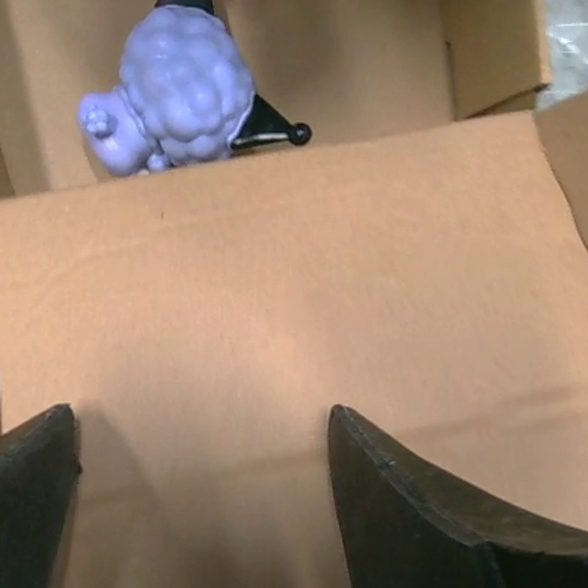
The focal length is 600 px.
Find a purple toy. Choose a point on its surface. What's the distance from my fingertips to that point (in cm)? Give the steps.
Where the fingertips would meet: pixel (199, 420), depth ≈ 14.9 cm
Purple toy: pixel (184, 104), depth ≈ 17.9 cm
Forward = object depth − fingertip depth = 17.9 − 14.9 = 3.0 cm
Right of the fingertips ≈ -0.6 cm
Down from the fingertips ≈ -9.2 cm
Straight-line distance = √(forward² + right² + down²) = √(3.0² + (-0.6)² + (-9.2)²) = 9.7 cm
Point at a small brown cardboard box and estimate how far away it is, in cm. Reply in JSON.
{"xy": [475, 282], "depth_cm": 16.5}
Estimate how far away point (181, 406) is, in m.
0.16
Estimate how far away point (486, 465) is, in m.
0.15
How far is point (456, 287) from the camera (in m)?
0.17
